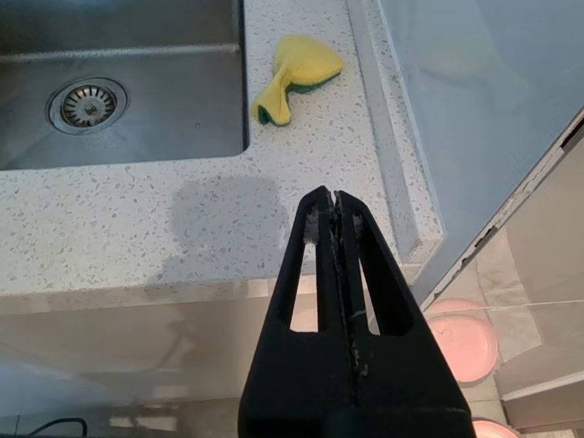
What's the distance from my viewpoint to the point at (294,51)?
Approximately 37.0 cm
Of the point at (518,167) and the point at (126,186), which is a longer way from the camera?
The point at (126,186)
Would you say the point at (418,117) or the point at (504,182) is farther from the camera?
The point at (418,117)
